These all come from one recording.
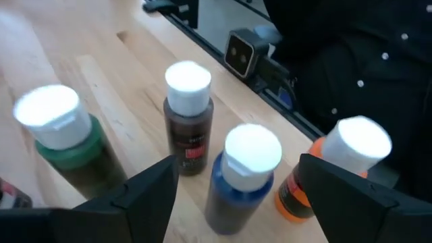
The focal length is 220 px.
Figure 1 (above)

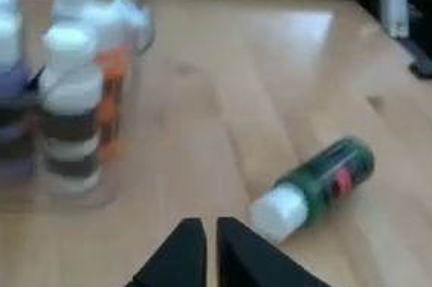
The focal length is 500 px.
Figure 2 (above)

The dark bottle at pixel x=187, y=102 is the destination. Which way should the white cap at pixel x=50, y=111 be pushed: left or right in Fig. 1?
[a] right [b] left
[a]
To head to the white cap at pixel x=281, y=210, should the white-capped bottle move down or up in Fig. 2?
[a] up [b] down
[b]
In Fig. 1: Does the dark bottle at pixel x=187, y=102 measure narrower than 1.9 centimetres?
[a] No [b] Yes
[a]
